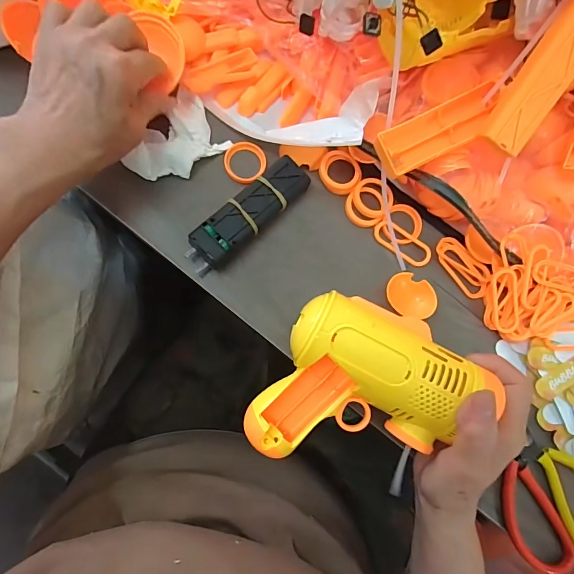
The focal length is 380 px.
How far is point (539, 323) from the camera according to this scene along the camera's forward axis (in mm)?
317

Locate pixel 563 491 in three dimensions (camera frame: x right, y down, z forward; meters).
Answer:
(0.228, 0.170, 0.305)

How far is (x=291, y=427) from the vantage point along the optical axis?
27.1 cm

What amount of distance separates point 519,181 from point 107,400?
1.575ft

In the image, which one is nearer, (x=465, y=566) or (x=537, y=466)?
(x=465, y=566)

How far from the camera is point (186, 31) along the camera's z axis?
13.22 inches

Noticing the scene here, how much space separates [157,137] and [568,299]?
14.25 inches

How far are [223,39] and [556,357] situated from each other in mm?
390

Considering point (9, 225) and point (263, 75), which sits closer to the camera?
point (9, 225)

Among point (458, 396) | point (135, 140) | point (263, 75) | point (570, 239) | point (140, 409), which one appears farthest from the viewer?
point (140, 409)

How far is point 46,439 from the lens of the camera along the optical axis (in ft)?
1.067

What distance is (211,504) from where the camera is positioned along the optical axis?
28.2 cm

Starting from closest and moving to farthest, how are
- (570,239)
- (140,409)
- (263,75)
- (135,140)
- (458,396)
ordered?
(458,396) < (135,140) < (570,239) < (263,75) < (140,409)

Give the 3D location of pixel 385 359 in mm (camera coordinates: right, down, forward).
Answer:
(62, 47, 240)

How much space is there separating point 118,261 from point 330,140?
283mm

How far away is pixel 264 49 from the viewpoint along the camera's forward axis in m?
0.351

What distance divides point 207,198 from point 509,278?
259 mm

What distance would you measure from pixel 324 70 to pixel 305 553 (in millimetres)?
386

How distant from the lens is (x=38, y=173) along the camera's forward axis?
0.794 feet

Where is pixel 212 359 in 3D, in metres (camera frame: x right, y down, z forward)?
(-0.094, 0.094, 0.473)

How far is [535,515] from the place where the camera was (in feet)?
0.997

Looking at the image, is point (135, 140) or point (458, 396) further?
point (135, 140)

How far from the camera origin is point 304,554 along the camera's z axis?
268 millimetres
